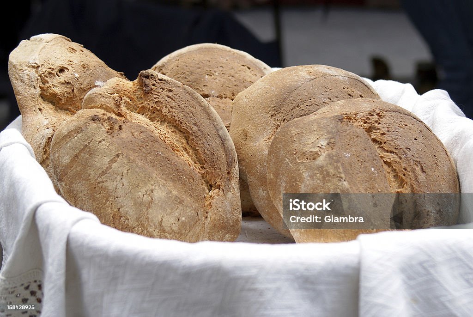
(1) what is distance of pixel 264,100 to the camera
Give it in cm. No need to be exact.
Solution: 118 cm
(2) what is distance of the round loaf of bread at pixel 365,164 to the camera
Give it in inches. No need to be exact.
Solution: 39 in
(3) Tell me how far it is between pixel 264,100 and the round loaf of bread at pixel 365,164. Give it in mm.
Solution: 236 mm
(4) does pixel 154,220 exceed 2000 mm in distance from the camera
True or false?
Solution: false
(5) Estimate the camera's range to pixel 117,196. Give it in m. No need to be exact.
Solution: 0.99 m
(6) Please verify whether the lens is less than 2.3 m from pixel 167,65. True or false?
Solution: true
